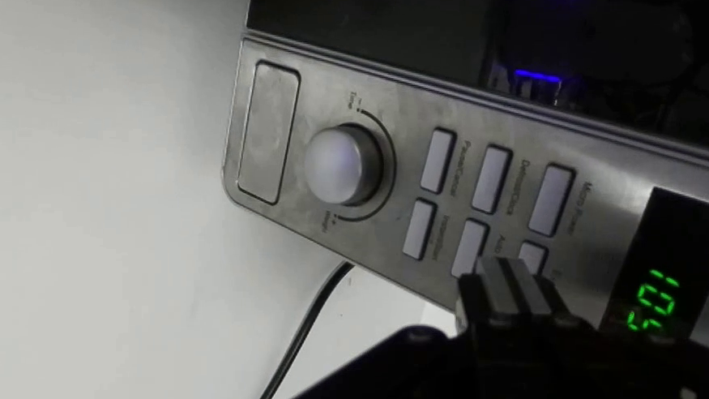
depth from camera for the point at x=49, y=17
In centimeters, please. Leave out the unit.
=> 20.4
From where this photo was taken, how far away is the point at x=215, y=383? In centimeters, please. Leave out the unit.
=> 33.9
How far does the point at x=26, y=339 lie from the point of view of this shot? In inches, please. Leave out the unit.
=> 9.3
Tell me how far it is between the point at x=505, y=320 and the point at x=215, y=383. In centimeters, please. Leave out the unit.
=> 26.1
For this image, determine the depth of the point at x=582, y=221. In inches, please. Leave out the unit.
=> 6.7
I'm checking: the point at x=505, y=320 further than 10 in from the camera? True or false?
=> false
